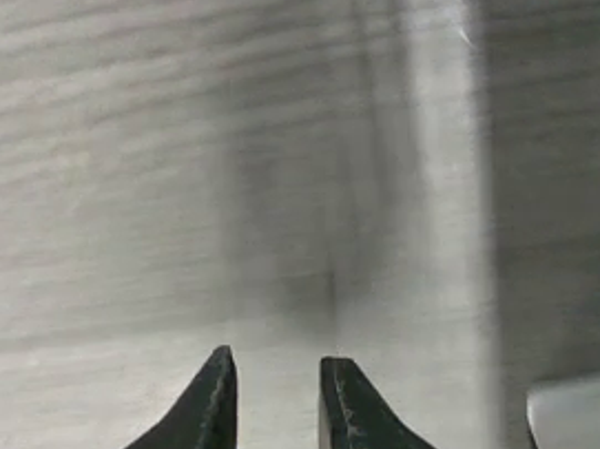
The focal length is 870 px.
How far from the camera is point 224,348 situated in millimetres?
155

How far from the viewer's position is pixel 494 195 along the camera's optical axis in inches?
5.66

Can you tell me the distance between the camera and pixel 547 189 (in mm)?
143

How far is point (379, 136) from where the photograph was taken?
5.41 inches

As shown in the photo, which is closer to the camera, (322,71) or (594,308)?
(322,71)

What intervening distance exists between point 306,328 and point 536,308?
0.137ft

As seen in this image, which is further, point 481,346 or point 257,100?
point 481,346

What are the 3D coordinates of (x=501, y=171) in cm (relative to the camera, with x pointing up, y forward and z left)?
(0.8, 14.1, -3.3)

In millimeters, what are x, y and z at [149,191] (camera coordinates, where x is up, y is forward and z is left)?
(5, 141, 24)

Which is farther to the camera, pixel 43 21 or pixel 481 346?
pixel 481 346

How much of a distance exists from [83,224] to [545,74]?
77mm

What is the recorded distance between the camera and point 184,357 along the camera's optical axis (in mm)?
159

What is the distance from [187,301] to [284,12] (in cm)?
5.4

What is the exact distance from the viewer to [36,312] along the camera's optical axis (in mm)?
152

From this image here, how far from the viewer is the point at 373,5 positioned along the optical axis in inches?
4.97

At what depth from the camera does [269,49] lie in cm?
12.9

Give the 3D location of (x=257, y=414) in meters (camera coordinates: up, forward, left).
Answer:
(-0.037, 0.167, 0.008)

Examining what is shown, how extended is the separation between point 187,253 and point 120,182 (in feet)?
0.055

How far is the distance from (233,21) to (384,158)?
0.106ft

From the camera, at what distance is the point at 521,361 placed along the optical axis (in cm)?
16.3

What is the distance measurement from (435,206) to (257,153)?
3.1 centimetres
